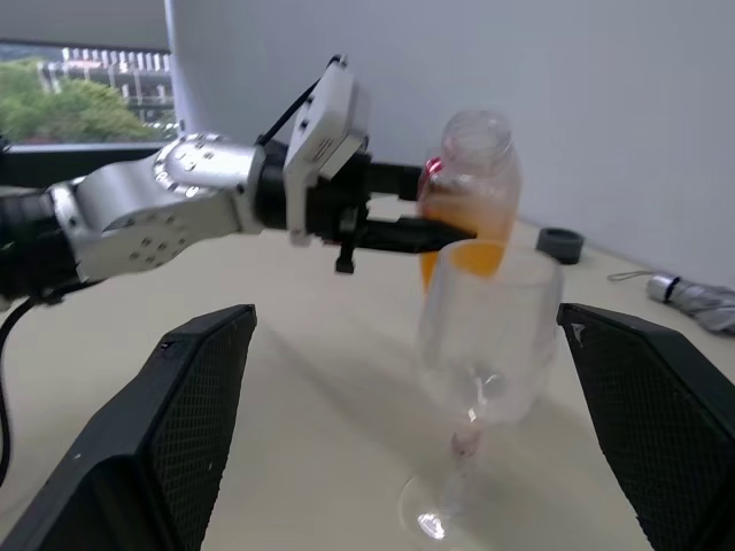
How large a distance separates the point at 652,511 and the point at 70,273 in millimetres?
301

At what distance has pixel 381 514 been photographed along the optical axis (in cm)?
27.9

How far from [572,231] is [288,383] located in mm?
484

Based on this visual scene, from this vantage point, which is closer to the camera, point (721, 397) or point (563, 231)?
point (721, 397)

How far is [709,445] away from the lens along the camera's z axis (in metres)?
0.060

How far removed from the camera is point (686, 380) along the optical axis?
0.066m

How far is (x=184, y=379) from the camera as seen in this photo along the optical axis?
0.222ft

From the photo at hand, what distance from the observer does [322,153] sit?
23.0 cm

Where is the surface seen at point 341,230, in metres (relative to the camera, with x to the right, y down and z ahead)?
(-0.011, -0.027, 0.273)

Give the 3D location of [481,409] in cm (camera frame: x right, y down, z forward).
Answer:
(5.9, 6.5, 21.9)

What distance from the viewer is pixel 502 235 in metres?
0.284

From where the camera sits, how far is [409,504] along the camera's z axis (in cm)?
28.6

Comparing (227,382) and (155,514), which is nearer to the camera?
(155,514)

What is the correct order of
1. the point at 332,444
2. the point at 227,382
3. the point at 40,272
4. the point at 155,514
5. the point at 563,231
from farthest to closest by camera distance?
1. the point at 563,231
2. the point at 332,444
3. the point at 40,272
4. the point at 227,382
5. the point at 155,514

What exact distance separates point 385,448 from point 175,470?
11.14 inches

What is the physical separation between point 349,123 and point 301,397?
0.758ft

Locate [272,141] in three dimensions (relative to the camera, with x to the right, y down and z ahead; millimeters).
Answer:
(-58, -89, 304)

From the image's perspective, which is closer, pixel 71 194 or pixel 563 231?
pixel 71 194

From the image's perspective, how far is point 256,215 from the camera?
0.290 meters

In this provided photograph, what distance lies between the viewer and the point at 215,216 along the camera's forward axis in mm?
285

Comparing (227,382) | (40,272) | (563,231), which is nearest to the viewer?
(227,382)

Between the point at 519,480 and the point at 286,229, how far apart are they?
0.752ft

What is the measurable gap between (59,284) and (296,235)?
5.77 inches
